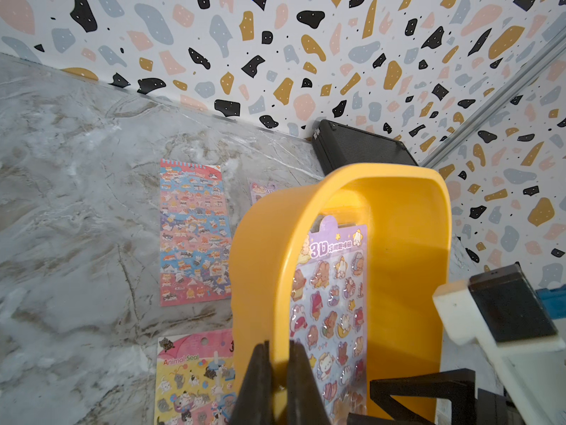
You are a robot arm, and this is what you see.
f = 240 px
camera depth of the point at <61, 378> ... 7.7 inches
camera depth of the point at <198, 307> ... 10.8 inches
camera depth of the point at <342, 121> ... 24.2 inches
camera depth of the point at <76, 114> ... 13.7 inches
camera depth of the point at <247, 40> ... 17.1 inches
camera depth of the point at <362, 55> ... 19.7 inches
